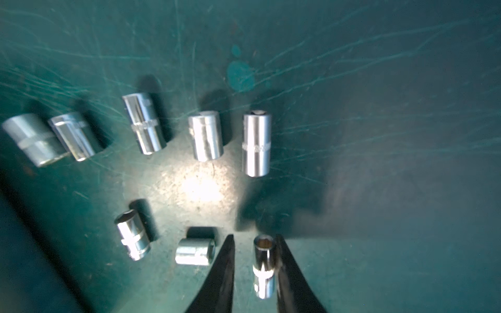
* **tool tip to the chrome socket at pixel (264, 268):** 0.4 in
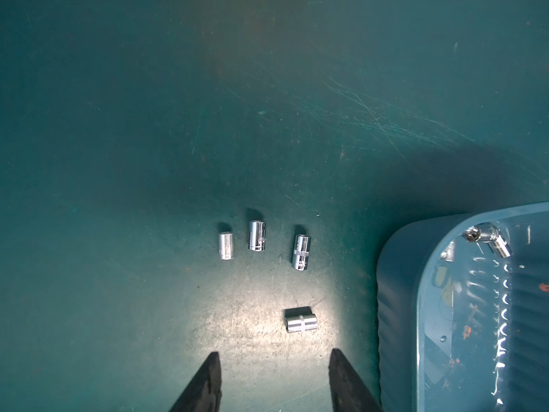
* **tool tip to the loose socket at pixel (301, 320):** 3.9 in
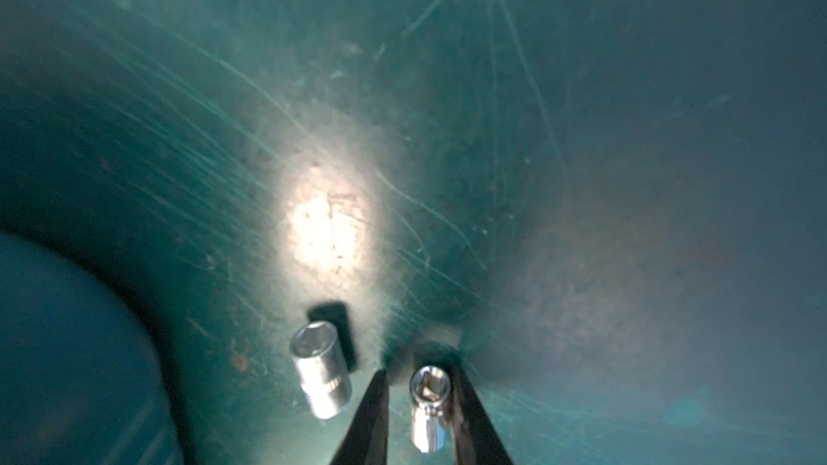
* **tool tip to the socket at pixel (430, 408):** 0.5 in
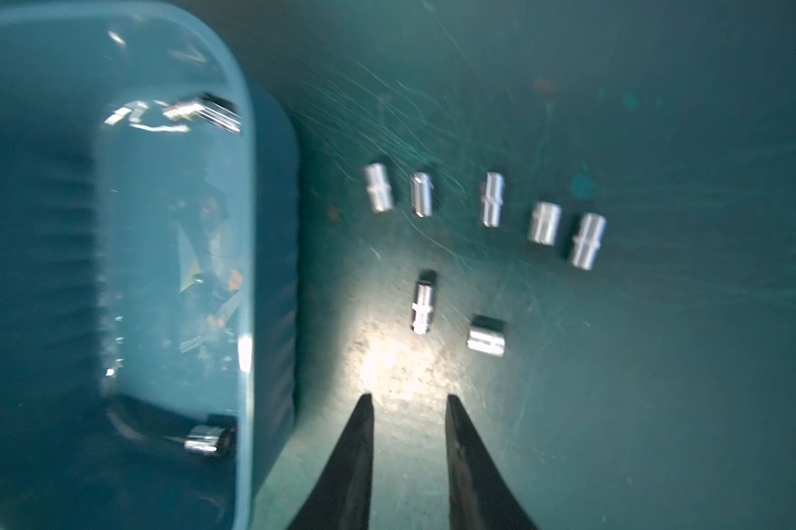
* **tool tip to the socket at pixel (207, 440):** 6.8 in
